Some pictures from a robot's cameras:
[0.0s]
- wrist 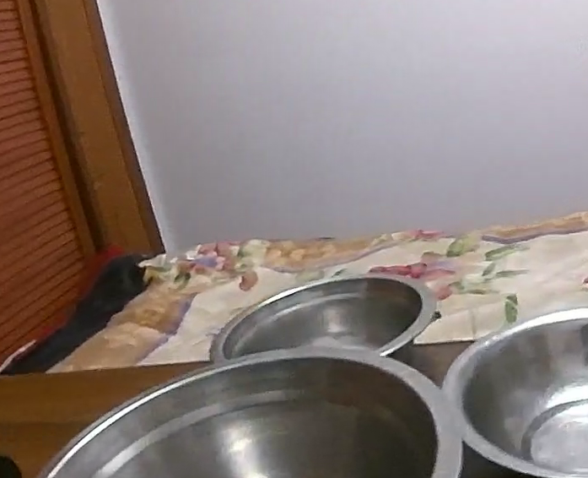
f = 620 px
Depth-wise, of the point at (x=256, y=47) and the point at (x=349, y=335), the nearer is the point at (x=349, y=335).
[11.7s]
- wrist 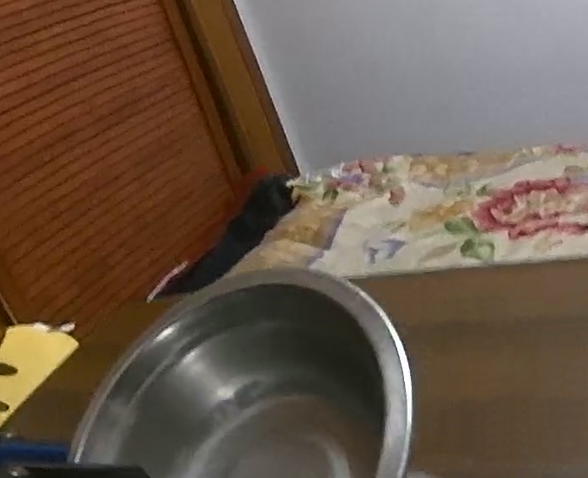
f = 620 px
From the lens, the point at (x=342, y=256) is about 1.2 metres away.
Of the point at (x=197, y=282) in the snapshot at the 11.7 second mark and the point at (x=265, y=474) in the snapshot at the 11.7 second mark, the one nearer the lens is the point at (x=265, y=474) in the snapshot at the 11.7 second mark.
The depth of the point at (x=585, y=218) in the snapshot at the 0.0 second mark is 1.3 metres.
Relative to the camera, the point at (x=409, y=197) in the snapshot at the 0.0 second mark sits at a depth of 2.2 metres.
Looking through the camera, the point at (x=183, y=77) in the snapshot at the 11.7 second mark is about 1.5 metres away.
